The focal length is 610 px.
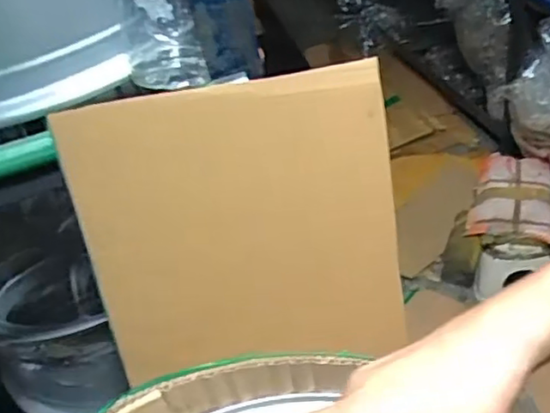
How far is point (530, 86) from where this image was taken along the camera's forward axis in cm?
159.2

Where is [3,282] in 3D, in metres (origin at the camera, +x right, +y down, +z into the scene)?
(-0.374, 0.106, 0.904)

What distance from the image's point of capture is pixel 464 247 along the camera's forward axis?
5.600ft

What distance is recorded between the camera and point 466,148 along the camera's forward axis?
2.503 meters

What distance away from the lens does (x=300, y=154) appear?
1.696 ft

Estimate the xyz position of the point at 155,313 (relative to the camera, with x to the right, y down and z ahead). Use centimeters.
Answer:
(-10.6, 9.7, 56.5)

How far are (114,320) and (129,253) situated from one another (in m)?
0.065

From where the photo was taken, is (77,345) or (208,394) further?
(77,345)

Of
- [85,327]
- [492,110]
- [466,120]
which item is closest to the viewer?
[85,327]

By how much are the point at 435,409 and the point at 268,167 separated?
0.275 meters

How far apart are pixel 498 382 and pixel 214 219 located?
30.5 centimetres

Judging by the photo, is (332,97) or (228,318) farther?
(228,318)

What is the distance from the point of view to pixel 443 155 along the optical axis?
241.0 cm

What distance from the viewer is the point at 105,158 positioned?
0.517 metres

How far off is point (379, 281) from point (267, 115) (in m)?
0.190

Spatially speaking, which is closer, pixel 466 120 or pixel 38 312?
pixel 38 312

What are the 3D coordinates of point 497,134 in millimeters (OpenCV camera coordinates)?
(919, -300, 2470)

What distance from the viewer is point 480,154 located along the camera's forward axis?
2.463 metres

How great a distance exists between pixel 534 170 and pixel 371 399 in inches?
67.22

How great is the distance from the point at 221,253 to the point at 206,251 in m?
0.014

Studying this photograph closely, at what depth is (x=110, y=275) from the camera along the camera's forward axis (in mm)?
550

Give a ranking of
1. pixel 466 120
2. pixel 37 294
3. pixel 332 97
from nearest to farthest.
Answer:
pixel 332 97 → pixel 37 294 → pixel 466 120

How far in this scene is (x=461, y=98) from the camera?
2764 millimetres
